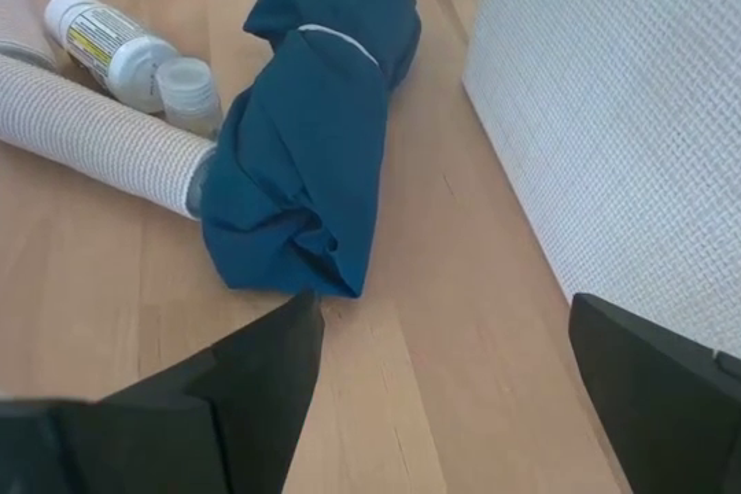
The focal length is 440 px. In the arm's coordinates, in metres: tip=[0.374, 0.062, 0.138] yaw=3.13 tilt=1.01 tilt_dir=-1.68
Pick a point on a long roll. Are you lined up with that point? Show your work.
Long roll: at (81, 111)
Going straight down, the gripper lands at: (382, 455)
Error right in the picture ≈ -0.185 m
Error up in the picture ≈ 0.159 m
Picture right, in the arm's axes = (cos(yaw), sin(yaw)) = (cos(3.13), sin(3.13)) = (-1.000, 0.012)
Picture up, in the arm's axes = (-sin(yaw), cos(yaw)) = (-0.012, -1.000)
Move = error right × picture right + error up × picture up = -0.185 × (-1.000, 0.012) + 0.159 × (-0.012, -1.000) = (0.183, -0.161) m
Goal = tip + move = (0.374, 0.062) + (0.183, -0.161) = (0.557, -0.099) m
Length of the move = √(0.183² + (-0.161)²) = 0.244 m
Lined up (within 0.02 m)? 0.244 ≥ 0.02, so no
